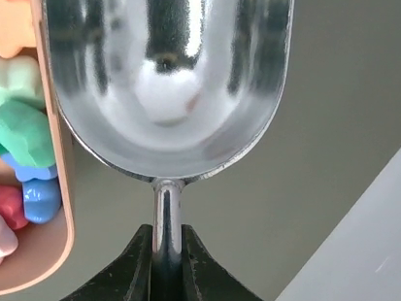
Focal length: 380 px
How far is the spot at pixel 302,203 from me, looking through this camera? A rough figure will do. The depth is 9 inches.
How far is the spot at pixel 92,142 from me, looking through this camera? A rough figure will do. The depth is 4 inches.
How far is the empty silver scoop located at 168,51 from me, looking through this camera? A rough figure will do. The depth is 4 inches.
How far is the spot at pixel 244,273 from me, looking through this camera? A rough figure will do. The depth is 10 inches.
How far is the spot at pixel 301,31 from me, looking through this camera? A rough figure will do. The depth is 6 inches.
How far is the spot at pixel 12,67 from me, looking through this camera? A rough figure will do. The depth is 5 inches.
